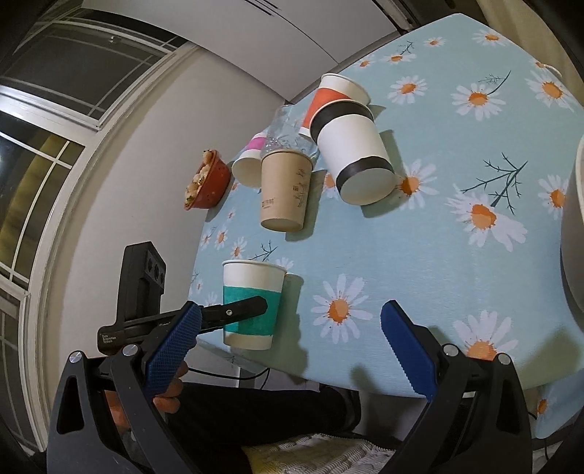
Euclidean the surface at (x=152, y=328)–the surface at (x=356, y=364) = 17.1 cm
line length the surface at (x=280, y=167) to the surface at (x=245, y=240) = 16.8 cm
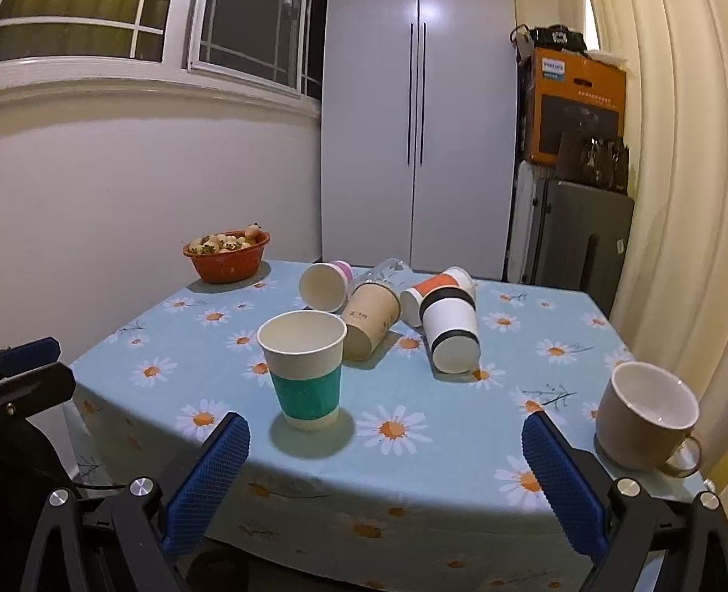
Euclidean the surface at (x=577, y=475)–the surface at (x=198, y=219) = 112.1 cm
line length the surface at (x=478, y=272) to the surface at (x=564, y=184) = 78.7 cm
